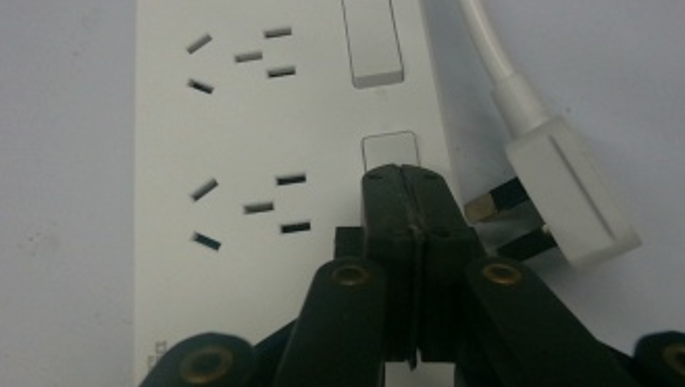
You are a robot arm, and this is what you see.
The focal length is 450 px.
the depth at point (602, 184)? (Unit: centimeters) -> The depth is 9.8 cm.
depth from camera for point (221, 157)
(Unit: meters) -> Point (221, 157) sits about 0.123 m away.
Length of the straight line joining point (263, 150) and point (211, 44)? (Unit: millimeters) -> About 38 mm.
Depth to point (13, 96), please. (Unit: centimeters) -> 16.4 cm, roughly.
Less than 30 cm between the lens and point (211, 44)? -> Yep.
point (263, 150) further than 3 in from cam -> Yep.
